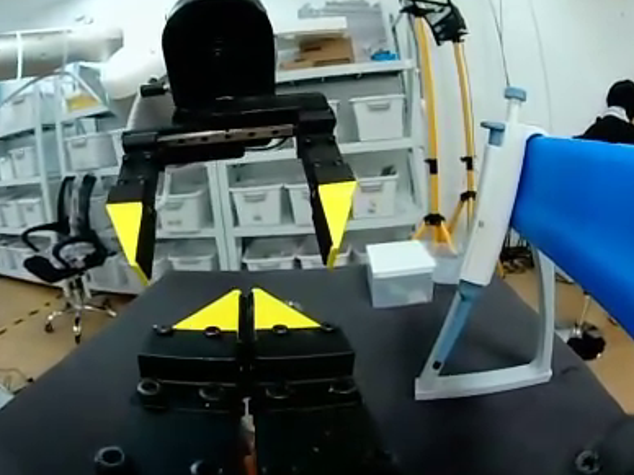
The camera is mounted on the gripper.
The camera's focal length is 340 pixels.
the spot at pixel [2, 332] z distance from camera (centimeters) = 150
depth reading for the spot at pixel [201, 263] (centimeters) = 203
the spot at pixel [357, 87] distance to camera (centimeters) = 209
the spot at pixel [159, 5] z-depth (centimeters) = 198
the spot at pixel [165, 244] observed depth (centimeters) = 225
